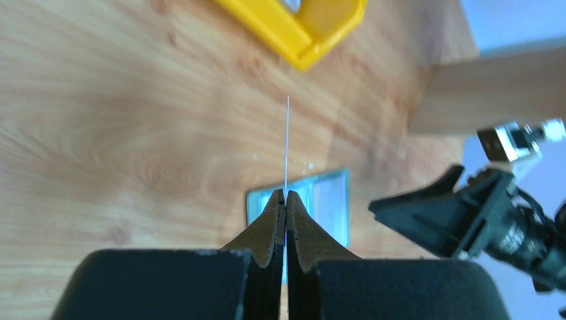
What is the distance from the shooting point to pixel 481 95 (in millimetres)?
480

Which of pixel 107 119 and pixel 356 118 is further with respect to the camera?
pixel 356 118

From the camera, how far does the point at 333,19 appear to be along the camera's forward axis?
0.839 feet

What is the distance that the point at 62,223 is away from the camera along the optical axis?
0.551ft

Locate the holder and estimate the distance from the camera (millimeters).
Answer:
(332, 200), 343 millimeters

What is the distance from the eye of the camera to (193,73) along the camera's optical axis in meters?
0.219

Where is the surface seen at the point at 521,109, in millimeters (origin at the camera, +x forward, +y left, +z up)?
(418, -342, 79)

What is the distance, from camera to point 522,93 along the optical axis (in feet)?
1.437

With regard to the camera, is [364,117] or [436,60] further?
[436,60]

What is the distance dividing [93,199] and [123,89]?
73mm

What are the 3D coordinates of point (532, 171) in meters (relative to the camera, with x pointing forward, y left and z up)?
(0.681, -0.585, -0.021)

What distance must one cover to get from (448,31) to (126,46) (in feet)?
2.134

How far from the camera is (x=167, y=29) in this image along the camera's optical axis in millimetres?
203

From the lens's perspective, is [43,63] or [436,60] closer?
[43,63]

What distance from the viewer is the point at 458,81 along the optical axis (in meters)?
0.534

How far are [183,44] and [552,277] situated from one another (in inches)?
15.32

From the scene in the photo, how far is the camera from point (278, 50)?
0.241 m

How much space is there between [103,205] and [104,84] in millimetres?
76
